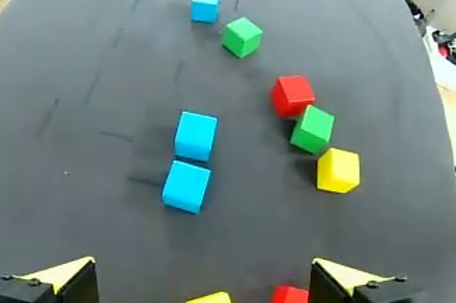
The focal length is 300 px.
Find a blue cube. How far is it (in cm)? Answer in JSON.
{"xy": [186, 180], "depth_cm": 22.6}
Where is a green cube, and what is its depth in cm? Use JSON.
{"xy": [311, 136], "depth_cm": 25.5}
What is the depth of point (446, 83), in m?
1.398
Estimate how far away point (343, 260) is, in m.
0.237
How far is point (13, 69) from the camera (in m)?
0.290
